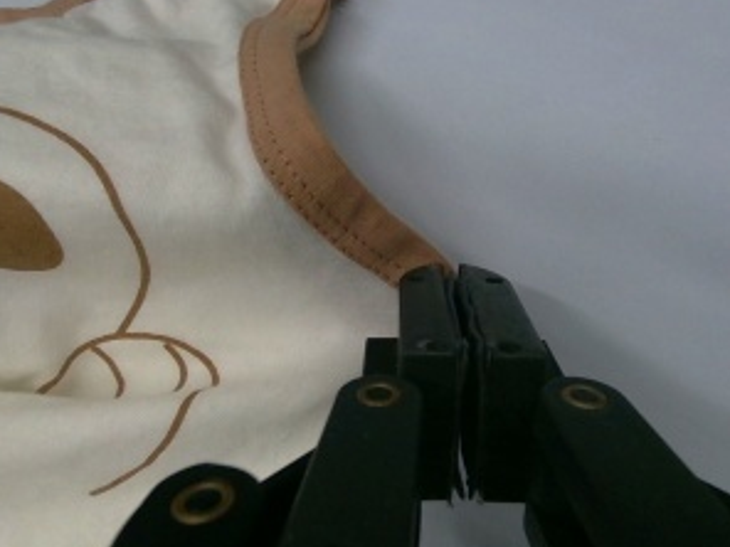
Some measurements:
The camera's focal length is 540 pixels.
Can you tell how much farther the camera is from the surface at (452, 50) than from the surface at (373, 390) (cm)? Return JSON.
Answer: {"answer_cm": 7.4}
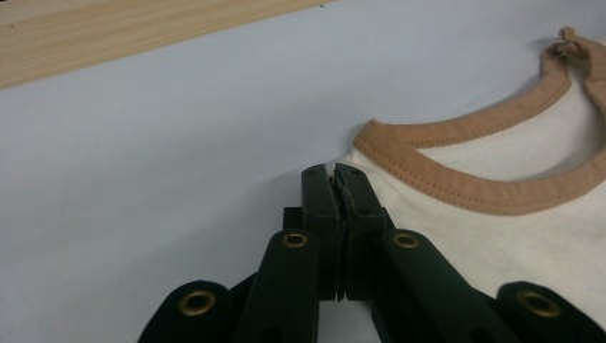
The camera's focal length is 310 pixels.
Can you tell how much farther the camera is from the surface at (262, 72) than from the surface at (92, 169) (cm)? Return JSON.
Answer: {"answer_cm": 2.5}
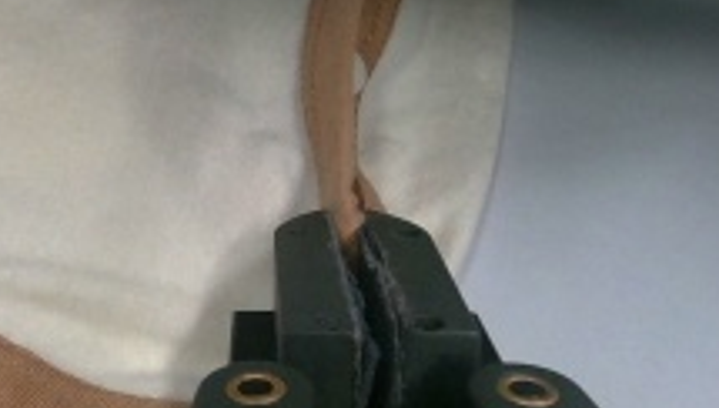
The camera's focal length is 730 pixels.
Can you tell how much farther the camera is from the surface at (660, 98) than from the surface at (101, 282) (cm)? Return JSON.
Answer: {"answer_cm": 5.2}
